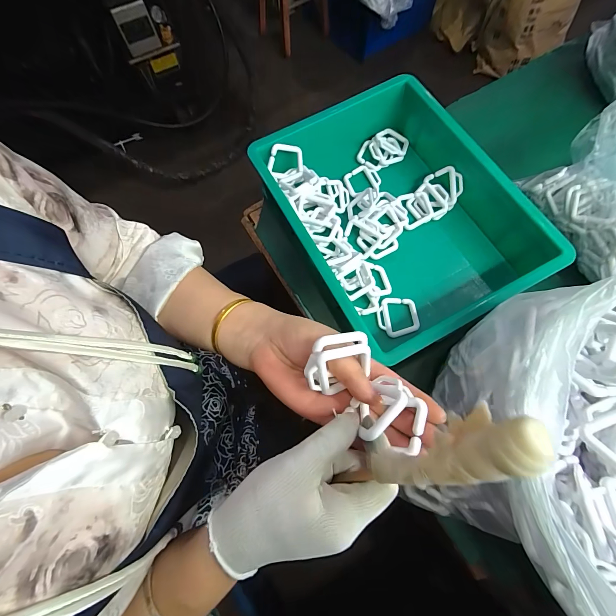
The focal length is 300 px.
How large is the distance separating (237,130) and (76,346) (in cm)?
168.8

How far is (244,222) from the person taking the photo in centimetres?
48.0

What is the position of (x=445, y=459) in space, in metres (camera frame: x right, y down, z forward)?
(0.067, 0.074, 0.149)

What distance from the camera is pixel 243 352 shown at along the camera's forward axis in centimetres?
27.3

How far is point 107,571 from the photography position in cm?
17.8

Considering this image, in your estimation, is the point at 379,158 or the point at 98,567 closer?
the point at 98,567

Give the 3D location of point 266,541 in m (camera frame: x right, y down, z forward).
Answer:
(-0.027, 0.151, 0.197)

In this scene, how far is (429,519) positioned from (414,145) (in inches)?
44.43

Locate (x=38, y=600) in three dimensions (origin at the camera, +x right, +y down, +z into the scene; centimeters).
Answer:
(-13.1, 14.3, 14.9)

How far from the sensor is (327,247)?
17.32 inches

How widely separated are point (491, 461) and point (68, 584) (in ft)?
0.726

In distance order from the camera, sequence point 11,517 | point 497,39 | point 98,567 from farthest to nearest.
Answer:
point 497,39, point 98,567, point 11,517

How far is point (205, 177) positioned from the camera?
1.478 meters

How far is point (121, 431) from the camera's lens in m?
0.192

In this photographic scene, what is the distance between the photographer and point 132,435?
196 mm

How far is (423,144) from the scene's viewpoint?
488 millimetres

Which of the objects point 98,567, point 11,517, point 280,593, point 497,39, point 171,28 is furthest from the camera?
point 497,39

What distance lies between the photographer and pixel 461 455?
143mm

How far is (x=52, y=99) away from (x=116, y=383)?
163.1 centimetres

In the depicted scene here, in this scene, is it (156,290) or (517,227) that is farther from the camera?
(517,227)

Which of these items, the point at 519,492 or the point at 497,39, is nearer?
the point at 519,492

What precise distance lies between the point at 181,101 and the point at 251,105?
1.044 ft

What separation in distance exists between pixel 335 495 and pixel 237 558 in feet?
0.257
